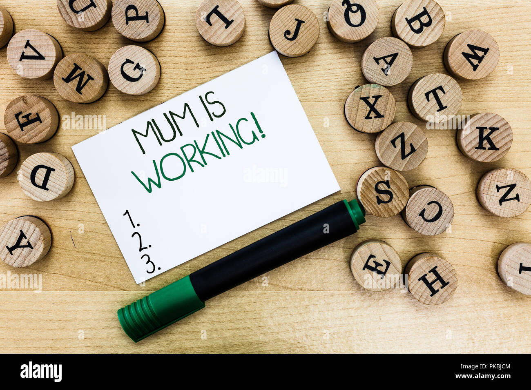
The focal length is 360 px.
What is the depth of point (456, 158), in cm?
17.4
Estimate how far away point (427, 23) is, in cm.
16.5
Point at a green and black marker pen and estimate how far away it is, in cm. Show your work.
Location: (239, 268)
Opposite edges: (122, 325), (362, 208)
Size in the image = √((362 − 122)² + (325 − 208)²) = 267 px
Actual size ≈ 12.2 cm
Depth = focal length × actual size ÷ size in the image = 360 × 12.2 ÷ 267 = 16.4 cm
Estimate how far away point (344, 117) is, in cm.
17.4
